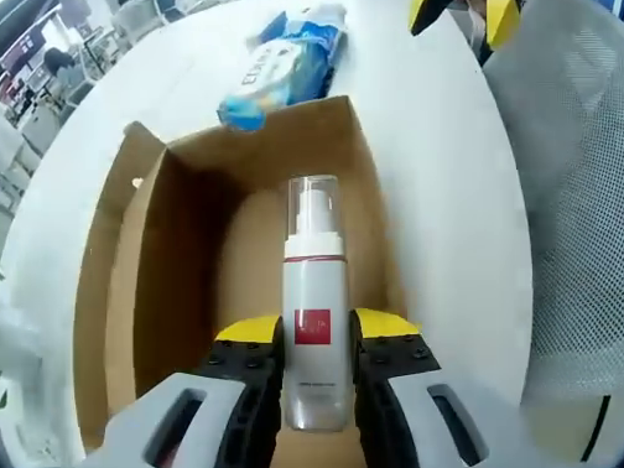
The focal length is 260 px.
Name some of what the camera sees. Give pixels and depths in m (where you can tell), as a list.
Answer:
- grey mesh chair (614, 197)
- white spray bottle (312, 302): 0.107 m

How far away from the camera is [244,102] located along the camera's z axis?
0.798 feet

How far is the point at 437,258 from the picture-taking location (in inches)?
7.81

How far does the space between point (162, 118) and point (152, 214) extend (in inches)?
11.73

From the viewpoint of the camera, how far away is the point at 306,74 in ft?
0.835

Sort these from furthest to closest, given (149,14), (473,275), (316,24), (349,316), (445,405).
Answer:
(149,14) → (316,24) → (473,275) → (349,316) → (445,405)

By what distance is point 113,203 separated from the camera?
0.239 meters

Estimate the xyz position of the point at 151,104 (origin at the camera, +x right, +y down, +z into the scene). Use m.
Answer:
(-0.312, -0.238, 0.391)

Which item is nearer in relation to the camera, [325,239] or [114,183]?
[325,239]

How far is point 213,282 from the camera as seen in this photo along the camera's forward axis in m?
0.224

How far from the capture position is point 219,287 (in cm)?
22.1

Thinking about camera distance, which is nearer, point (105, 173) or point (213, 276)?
point (213, 276)

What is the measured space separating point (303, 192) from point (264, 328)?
0.067 metres

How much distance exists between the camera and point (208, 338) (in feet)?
0.658

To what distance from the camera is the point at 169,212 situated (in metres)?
0.180

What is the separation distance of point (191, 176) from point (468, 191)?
0.254 m

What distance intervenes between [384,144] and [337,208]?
15.8 cm

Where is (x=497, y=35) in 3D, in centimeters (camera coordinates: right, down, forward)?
(12.3, -12.2, 10.0)
